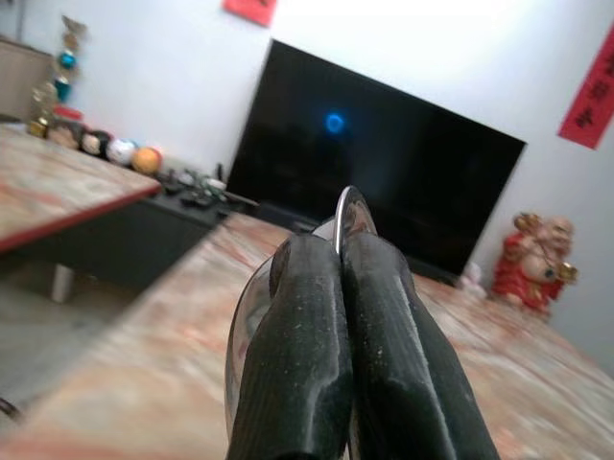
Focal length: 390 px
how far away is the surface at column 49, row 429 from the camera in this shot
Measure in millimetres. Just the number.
276
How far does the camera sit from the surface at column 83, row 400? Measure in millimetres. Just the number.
309
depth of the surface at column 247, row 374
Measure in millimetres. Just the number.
61
